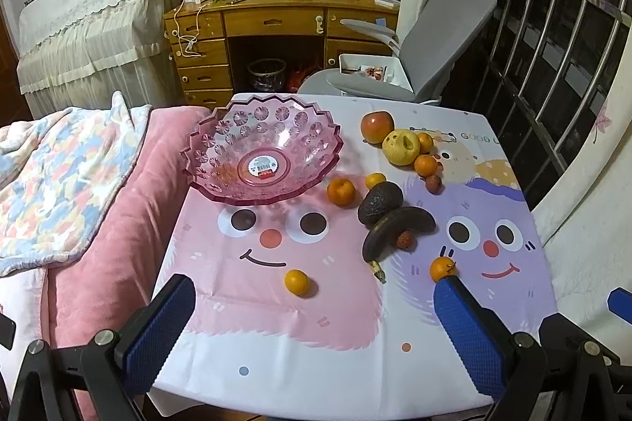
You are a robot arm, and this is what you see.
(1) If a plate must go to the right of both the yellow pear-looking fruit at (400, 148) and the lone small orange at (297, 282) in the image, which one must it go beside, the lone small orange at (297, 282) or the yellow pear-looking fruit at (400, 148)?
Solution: the yellow pear-looking fruit
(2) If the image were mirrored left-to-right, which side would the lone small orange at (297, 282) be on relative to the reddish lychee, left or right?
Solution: right
